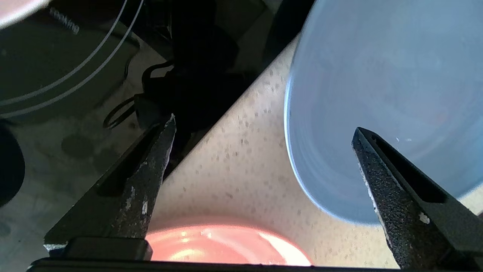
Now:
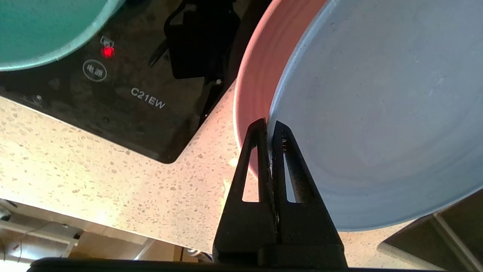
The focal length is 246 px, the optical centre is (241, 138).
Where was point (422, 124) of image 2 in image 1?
out of view
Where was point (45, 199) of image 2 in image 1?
out of view
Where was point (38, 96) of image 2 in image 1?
out of view
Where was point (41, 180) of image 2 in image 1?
out of view
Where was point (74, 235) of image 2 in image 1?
out of view
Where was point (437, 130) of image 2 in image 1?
out of view
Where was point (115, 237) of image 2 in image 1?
out of view
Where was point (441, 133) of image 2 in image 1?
out of view
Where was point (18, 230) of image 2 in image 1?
out of view
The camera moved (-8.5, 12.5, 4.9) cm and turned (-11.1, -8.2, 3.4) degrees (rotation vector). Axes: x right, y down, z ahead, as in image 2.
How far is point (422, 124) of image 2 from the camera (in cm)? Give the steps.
In image 1: out of view, so can't triangulate
Estimated depth ~ 18.6 cm
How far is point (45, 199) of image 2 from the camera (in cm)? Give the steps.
In image 1: out of view, so can't triangulate
Estimated depth ~ 20.6 cm
